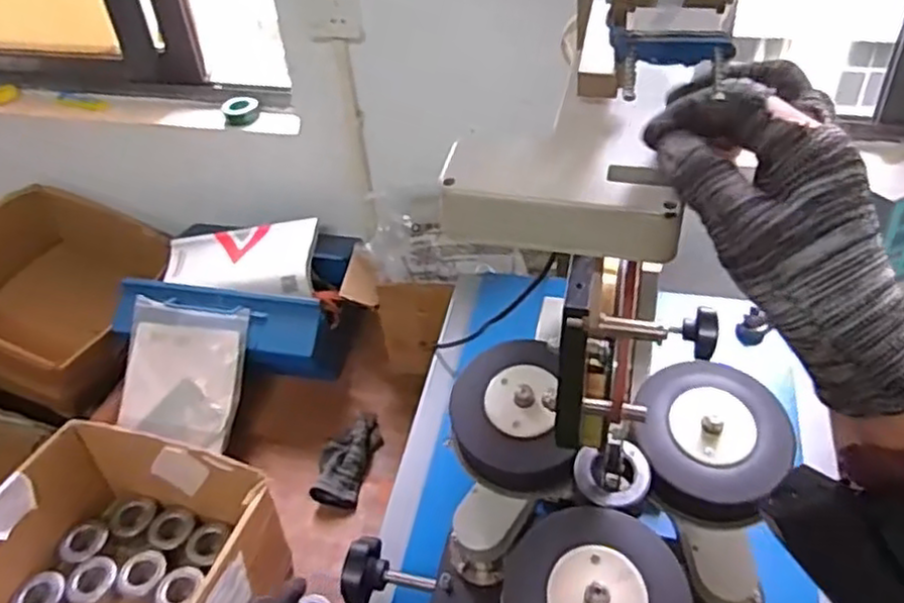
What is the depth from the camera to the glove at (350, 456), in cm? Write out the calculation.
Edges: (366, 413), (327, 508)
Physical span across the view ≈ 16.0 cm
Span in the image = sqrt((366 - 327)^2 + (508 - 413)^2) = 103 px
Focal length ≈ 700 px
Distance = focal length * physical span / span in the image = 700 * 16.0 / 103 = 108.7 cm
